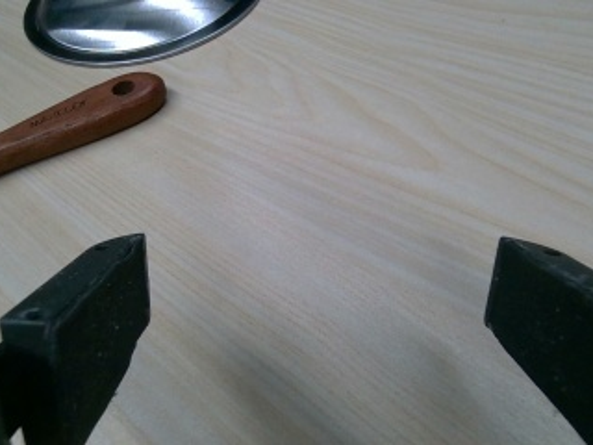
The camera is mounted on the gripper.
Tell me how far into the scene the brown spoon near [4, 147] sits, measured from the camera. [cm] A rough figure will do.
It's about 16 cm away.
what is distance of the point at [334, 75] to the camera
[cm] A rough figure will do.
Roughly 19 cm.
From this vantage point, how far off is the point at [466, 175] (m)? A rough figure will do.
Looks like 0.15 m.
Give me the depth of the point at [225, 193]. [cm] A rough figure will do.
About 16 cm.
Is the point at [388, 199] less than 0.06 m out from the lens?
no
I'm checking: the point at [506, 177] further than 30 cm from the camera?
no
